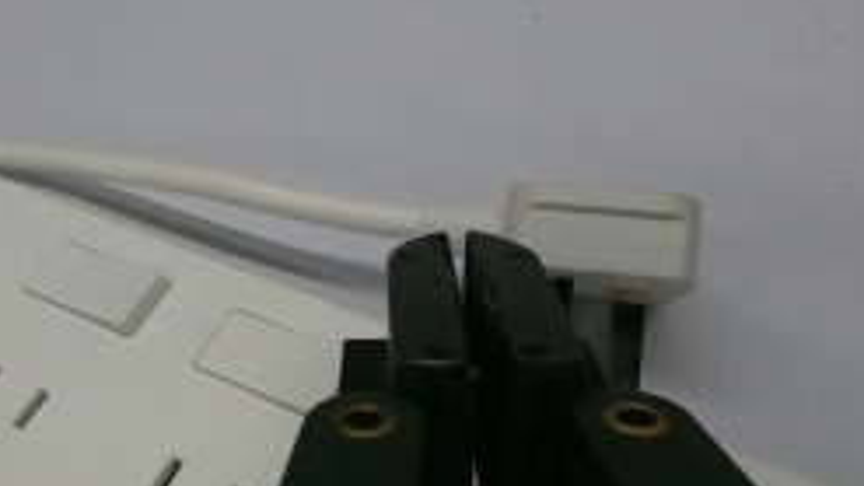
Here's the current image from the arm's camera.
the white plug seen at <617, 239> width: 1.7cm
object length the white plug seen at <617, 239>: 3.2cm
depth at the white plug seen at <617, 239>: 13.5cm
